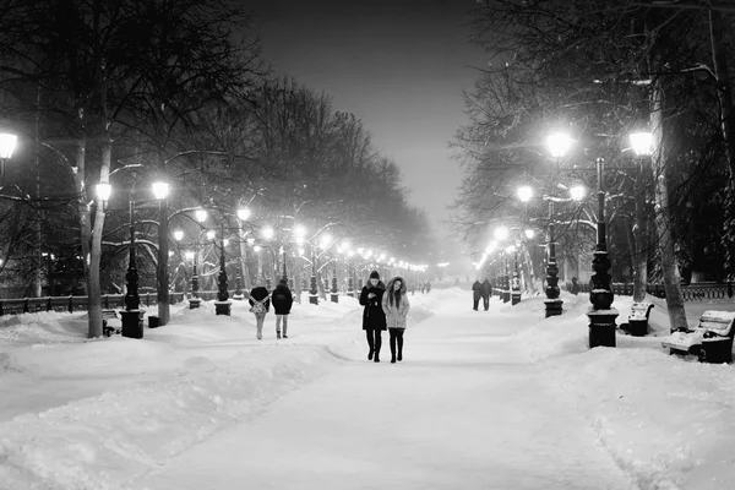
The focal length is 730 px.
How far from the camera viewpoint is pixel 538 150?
1151 inches

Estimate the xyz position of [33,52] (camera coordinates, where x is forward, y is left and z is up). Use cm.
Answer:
(1928, 883, 510)

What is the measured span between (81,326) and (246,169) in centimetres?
1393

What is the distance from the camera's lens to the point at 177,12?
21.0 metres

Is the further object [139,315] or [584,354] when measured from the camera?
[139,315]

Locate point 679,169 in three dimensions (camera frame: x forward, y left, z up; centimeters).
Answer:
(2558, -1094, 264)

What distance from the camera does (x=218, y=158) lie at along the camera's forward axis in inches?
1054

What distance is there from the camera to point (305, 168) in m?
45.8

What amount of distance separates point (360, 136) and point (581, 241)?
95.3ft

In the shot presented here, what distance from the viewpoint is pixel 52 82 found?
22484mm

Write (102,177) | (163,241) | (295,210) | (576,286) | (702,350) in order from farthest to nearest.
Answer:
(576,286) → (295,210) → (163,241) → (102,177) → (702,350)

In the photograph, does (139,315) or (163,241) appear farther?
(163,241)

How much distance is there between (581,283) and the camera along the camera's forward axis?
225 feet

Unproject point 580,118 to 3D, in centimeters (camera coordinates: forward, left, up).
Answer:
(1888, -550, 328)

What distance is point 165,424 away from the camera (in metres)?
7.75

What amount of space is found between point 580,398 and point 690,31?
7.61 m

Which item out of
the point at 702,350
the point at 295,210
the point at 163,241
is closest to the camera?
the point at 702,350

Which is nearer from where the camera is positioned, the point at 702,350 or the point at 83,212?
the point at 702,350

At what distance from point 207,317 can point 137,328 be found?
21.2 ft

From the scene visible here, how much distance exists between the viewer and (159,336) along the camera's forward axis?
832 inches

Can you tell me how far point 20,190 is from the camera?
70.0 feet

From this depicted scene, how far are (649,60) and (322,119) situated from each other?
116 feet

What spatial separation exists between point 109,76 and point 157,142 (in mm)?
2411
